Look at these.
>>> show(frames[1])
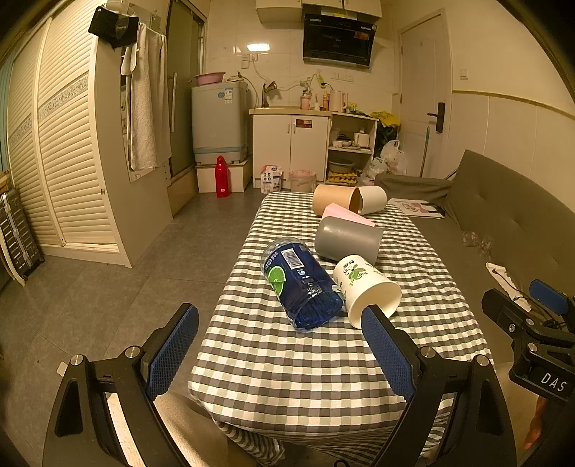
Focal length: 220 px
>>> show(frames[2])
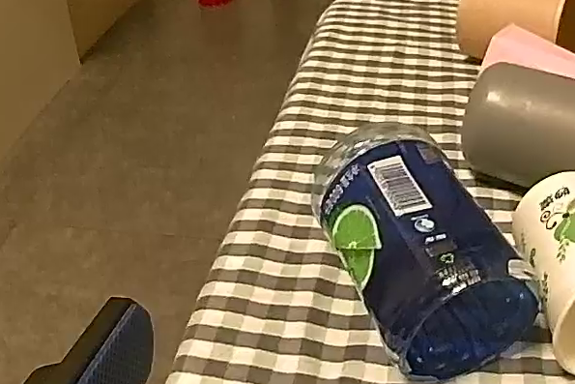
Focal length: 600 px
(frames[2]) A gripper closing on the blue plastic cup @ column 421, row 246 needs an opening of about 0.060 m.
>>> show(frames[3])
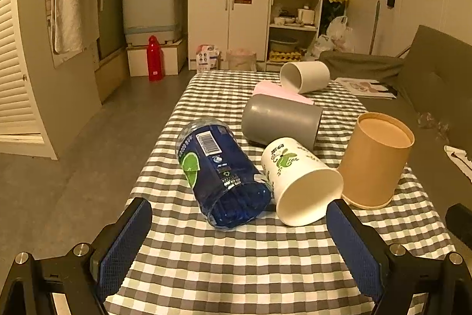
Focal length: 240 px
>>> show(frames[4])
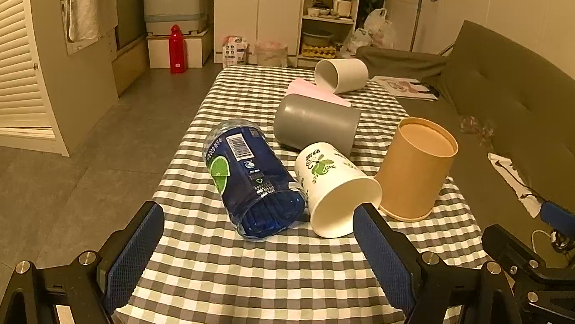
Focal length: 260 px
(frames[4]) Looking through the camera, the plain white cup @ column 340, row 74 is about 0.461 m away.
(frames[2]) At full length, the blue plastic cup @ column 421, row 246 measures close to 0.122 m.
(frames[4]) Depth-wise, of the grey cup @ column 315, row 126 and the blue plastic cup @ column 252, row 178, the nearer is the blue plastic cup.
